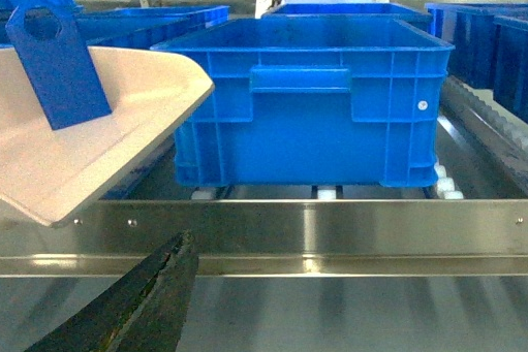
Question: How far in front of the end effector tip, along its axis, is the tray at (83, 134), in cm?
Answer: Approximately 21.4 cm.

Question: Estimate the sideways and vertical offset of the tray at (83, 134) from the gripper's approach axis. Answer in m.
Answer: Move the gripper 0.207 m left and 0.083 m down.

